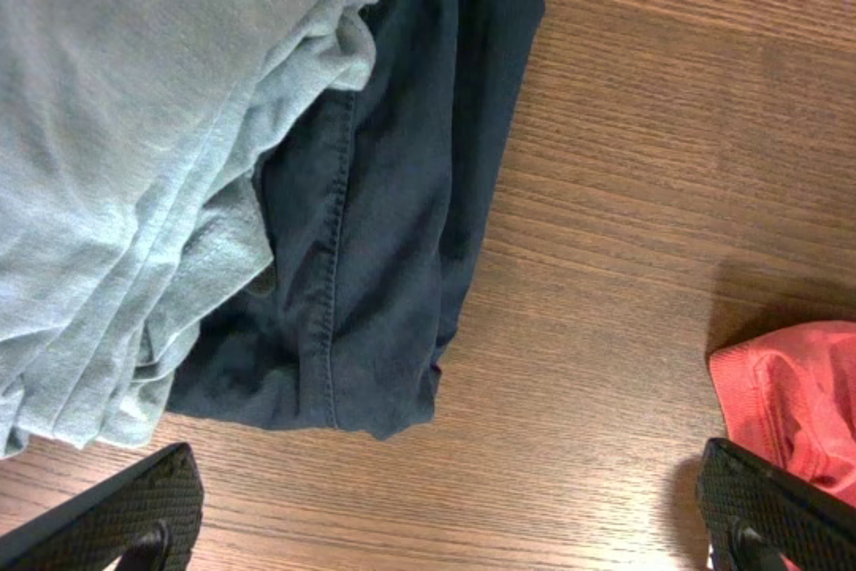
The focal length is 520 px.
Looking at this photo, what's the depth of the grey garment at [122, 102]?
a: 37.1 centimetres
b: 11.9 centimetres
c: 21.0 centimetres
b
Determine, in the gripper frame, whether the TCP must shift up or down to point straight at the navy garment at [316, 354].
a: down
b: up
a
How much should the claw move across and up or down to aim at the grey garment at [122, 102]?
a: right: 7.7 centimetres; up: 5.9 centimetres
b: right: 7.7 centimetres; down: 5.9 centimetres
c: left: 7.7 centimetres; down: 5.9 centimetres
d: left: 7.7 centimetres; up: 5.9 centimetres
d
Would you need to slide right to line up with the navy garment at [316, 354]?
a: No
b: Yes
a
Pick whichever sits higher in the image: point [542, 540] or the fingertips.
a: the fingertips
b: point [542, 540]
a
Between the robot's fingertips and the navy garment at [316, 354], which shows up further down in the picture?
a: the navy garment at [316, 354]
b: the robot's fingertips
b
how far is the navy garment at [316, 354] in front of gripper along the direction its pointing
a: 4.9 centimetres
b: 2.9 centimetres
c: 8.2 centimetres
c
